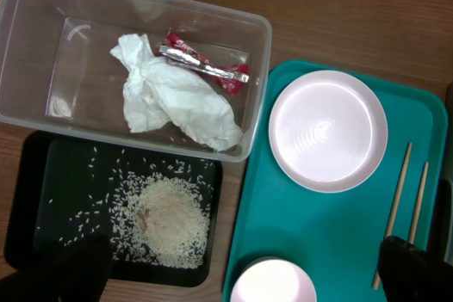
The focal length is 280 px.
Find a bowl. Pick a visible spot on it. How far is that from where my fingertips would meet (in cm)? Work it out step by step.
Where the fingertips would meet: at (244, 247), depth ≈ 9.5 cm
Bowl: at (328, 120), depth ≈ 44.4 cm
Forward = object depth - fingertip depth = 44.4 - 9.5 = 34.9 cm
Right of the fingertips ≈ 12.9 cm
Down from the fingertips ≈ -7.7 cm
Total distance = sqrt(forward^2 + right^2 + down^2) = sqrt(34.9^2 + 12.9^2 + (-7.7)^2) = 38.0 cm
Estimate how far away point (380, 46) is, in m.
0.463
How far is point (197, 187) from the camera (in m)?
0.424
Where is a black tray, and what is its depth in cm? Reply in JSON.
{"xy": [62, 173], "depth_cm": 40.7}
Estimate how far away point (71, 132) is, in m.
0.339
